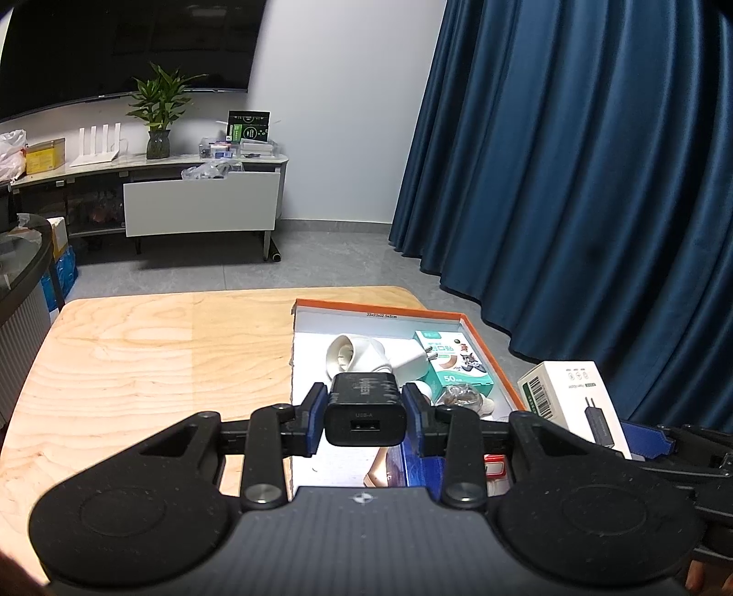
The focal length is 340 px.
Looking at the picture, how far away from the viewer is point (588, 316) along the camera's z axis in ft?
3.044

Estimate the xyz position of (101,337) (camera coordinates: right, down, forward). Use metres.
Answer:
(-0.319, 0.028, 0.326)

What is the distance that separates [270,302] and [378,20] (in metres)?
1.582

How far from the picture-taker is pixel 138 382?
0.970 feet

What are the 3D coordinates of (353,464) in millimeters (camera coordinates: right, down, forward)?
(-9, 128, 274)

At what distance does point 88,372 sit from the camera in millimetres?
279

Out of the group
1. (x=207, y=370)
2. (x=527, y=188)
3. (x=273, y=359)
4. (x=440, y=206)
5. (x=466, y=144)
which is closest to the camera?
(x=207, y=370)

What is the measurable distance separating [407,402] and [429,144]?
63.33 inches

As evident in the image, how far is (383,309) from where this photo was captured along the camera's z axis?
0.418 metres

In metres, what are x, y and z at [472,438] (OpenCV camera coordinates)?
(0.028, 0.032, 0.083)

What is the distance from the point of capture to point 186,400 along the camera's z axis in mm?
293

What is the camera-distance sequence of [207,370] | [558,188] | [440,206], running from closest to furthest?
[207,370] → [558,188] → [440,206]

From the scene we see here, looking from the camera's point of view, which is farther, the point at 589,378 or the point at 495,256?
the point at 495,256

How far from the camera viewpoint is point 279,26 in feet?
3.565

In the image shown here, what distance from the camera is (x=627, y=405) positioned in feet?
2.340

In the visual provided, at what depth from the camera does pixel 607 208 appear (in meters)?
0.807

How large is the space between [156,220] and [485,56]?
146.0 centimetres

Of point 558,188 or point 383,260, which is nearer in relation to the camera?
point 558,188

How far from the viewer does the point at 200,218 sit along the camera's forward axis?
1095 mm

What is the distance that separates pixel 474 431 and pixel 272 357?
314 millimetres

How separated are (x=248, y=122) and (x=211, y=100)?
0.222 meters

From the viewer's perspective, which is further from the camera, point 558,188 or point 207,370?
point 558,188

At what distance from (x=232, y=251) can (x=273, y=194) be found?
390mm
